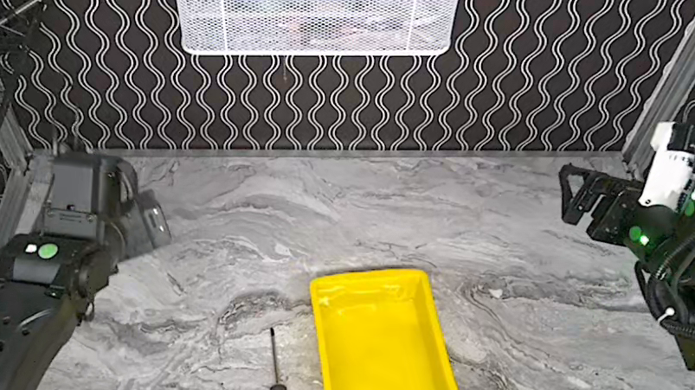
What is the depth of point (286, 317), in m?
1.014
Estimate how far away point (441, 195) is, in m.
1.171
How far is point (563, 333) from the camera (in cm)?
99.4
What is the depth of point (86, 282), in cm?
54.7
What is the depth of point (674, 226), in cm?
61.2
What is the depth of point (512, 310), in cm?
101.8
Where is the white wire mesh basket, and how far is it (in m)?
(337, 0), 0.616 m
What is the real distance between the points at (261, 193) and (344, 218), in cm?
16.3
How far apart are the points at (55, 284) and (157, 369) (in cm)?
46.5
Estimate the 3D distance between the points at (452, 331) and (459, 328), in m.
0.013
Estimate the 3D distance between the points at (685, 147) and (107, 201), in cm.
57.1
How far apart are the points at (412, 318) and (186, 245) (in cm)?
39.5
